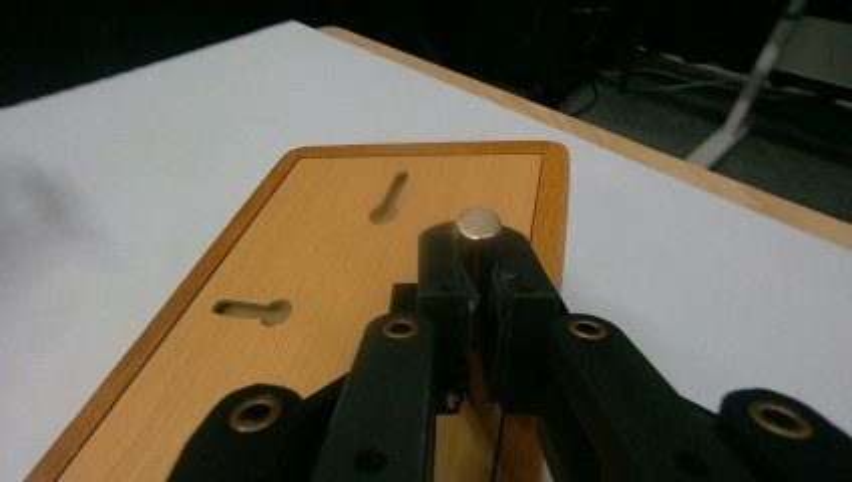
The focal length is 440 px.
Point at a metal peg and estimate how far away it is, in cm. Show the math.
Pixel: (479, 223)
Edges: (457, 224), (501, 224)
Span in pixels = 501 - 457 = 44 px
Real span ≈ 1.0 cm
Distance = focal length × real span / span in pixels = 440 × 1.0 / 44 = 10.0 cm
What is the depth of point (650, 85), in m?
1.811
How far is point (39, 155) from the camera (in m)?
0.366
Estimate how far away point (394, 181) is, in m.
0.161
